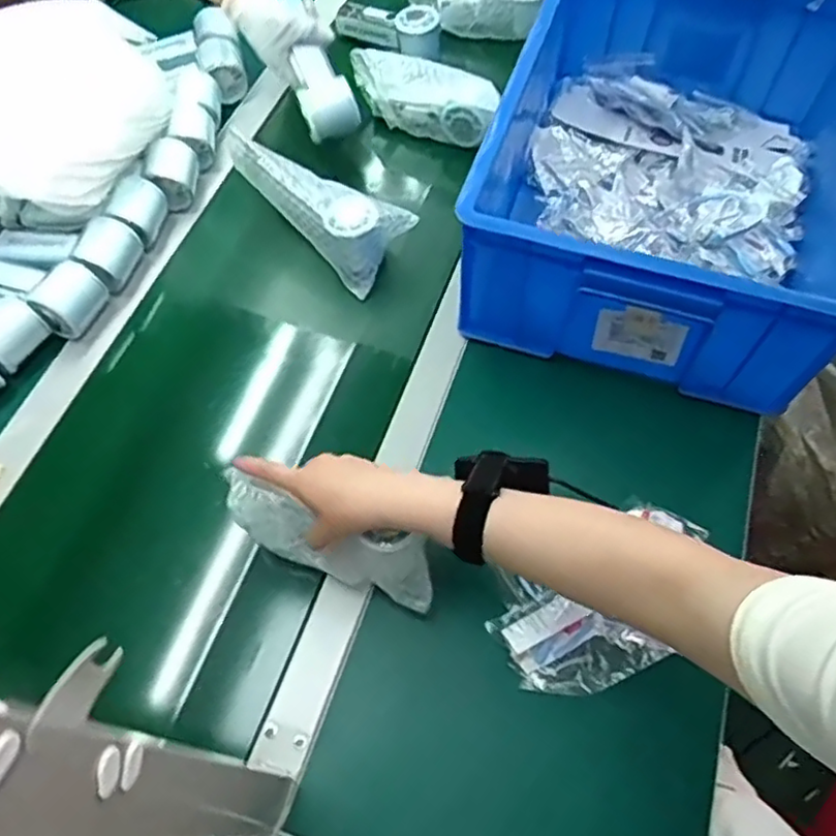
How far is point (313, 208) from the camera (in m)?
0.704
